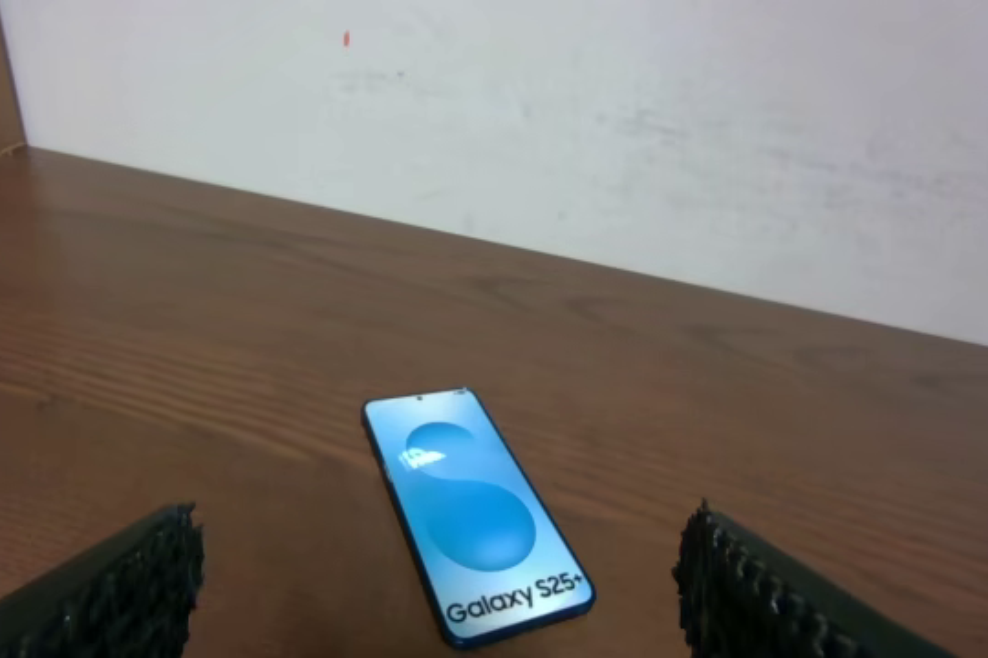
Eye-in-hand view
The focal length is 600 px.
Left/right offset of the phone at 474,516 with respect to the end effector (metres)?
right by 0.015 metres

How far should the end effector advance along its axis to be level with the phone at 474,516 (metres)?
0.158 metres

